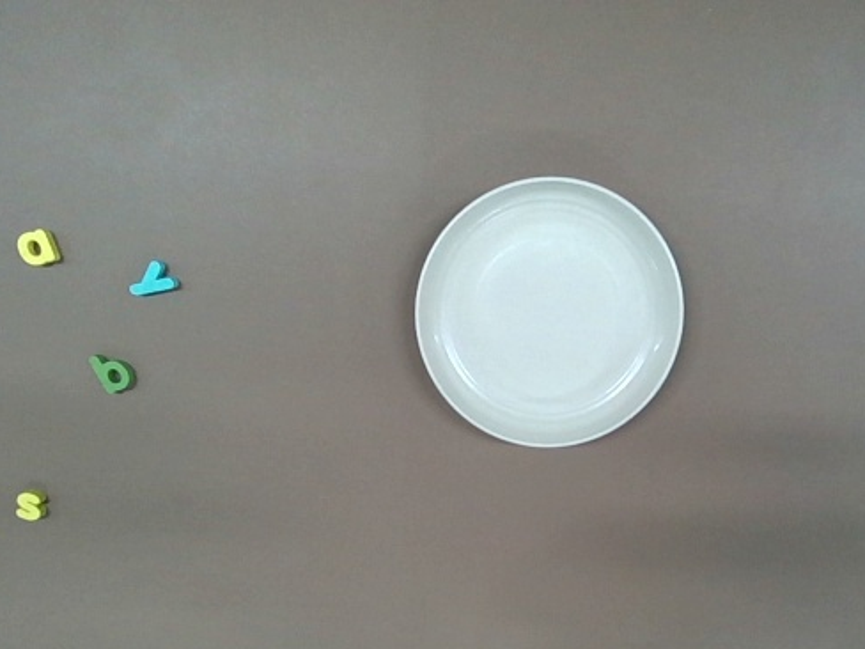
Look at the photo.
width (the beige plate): 7.8 inches
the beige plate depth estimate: 20.7 inches
